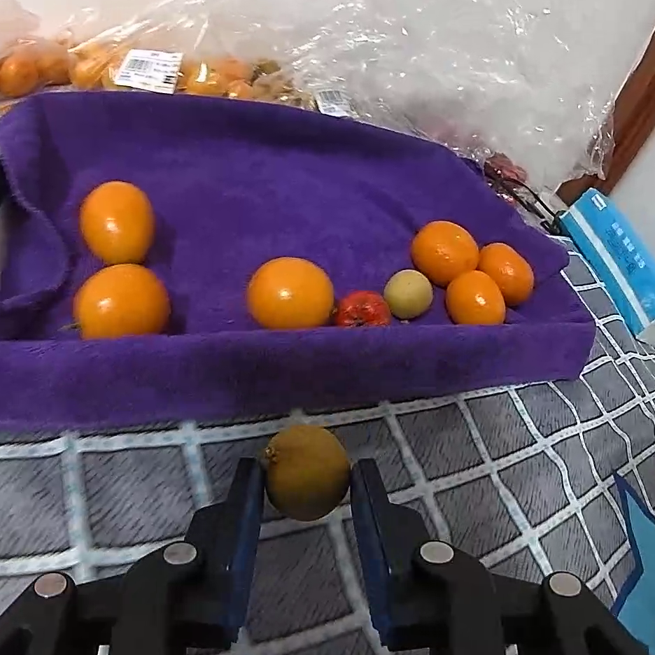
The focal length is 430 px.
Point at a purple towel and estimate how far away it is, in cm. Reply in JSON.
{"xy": [241, 366], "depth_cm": 13.3}
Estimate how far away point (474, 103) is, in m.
0.311
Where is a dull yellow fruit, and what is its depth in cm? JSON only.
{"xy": [305, 471], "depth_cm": 11.3}
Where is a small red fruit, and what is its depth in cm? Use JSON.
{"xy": [362, 311], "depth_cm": 17.6}
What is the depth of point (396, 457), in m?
0.168
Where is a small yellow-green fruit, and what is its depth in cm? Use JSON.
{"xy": [407, 293], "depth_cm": 19.9}
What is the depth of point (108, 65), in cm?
26.8
